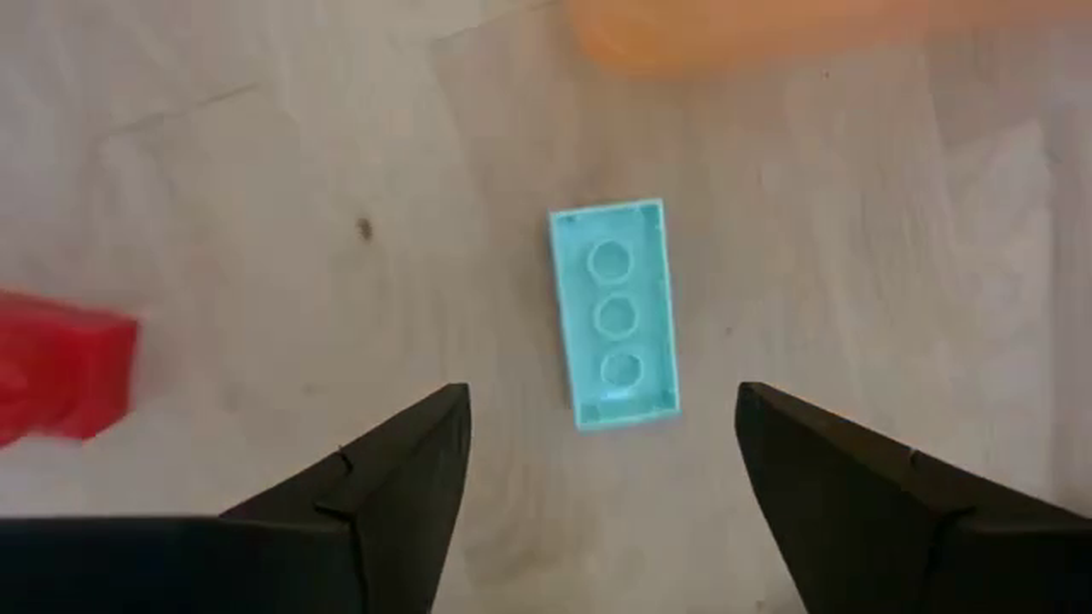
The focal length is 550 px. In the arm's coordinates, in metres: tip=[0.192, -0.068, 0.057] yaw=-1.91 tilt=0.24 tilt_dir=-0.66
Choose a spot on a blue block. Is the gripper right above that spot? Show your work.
Blue block: pixel (608, 239)
Spot straight below the gripper: (571, 349)
Error right in the image ≈ 0.009 m
Error up in the image ≈ 0.031 m
Image right, in the arm's axes = (cos(yaw), sin(yaw)) = (cos(-1.91), sin(-1.91)) = (-0.333, -0.943)
Image up, in the arm's axes = (-sin(yaw), cos(yaw)) = (0.943, -0.333)
Move = error right · image right + error up · image up = 0.009 · (-0.333, -0.943) + 0.031 · (0.943, -0.333) = (0.026, -0.019) m
Target = tip + move = (0.192, -0.068) + (0.026, -0.019) = (0.218, -0.087) m
Distance to move = √(0.026² + (-0.019)²) = 0.032 m
Lined up (within 0.02 m)? 0.032 ≥ 0.02, so no
